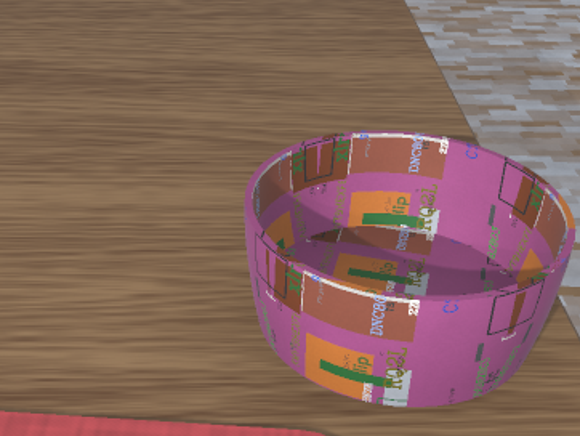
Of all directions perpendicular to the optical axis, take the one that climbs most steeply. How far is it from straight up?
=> 31 degrees
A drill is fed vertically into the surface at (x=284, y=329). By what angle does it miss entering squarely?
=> 80 degrees
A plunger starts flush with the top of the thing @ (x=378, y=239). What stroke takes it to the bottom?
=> 3.1 cm
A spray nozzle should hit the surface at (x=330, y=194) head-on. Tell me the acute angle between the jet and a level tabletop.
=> 8 degrees
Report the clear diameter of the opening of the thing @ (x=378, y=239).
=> 8.5 cm
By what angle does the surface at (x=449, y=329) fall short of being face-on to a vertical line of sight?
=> 85 degrees
